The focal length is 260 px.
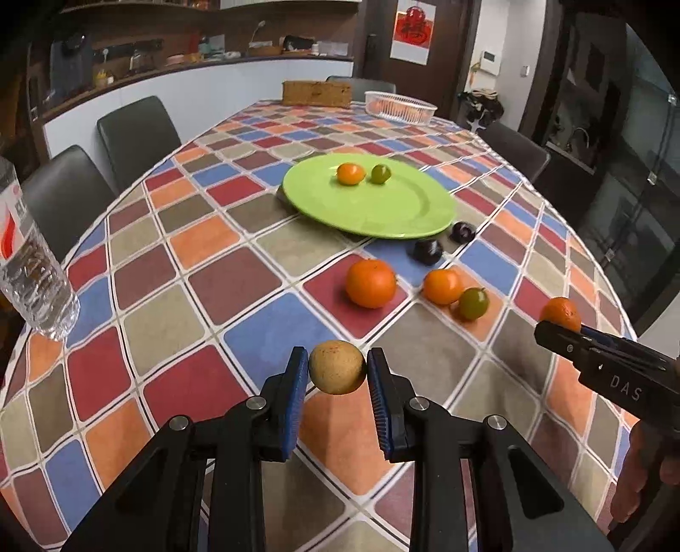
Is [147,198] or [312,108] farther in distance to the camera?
[312,108]

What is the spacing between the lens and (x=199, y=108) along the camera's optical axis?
42.02 inches

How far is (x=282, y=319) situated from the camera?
18.9cm

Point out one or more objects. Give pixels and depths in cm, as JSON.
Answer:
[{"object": "small orange fruit", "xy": [350, 173], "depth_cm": 31.1}, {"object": "smaller orange fruit", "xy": [442, 286], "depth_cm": 19.6}, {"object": "small tan fruit", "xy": [337, 367], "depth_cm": 10.9}, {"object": "white basket", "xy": [399, 106], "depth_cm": 65.2}, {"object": "green plate", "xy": [369, 201], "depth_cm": 30.4}, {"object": "green tomato", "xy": [473, 303], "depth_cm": 19.1}]

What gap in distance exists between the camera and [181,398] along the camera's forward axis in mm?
139

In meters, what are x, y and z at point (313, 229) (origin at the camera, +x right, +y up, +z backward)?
(-0.025, 0.060, -0.262)

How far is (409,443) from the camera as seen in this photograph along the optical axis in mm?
65

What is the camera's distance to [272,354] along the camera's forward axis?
0.169 m

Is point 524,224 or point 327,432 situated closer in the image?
point 327,432

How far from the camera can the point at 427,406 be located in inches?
2.89

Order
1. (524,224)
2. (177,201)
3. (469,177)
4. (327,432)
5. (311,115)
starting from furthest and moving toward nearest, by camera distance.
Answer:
(311,115)
(469,177)
(524,224)
(177,201)
(327,432)

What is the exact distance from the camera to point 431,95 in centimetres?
176.4

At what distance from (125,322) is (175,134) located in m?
1.056

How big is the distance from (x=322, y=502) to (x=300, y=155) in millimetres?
457

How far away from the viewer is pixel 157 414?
12.7 centimetres

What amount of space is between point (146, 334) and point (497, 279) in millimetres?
335

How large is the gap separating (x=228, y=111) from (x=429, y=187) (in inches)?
70.97

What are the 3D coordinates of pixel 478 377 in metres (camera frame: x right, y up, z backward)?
(0.106, -0.067, -0.168)
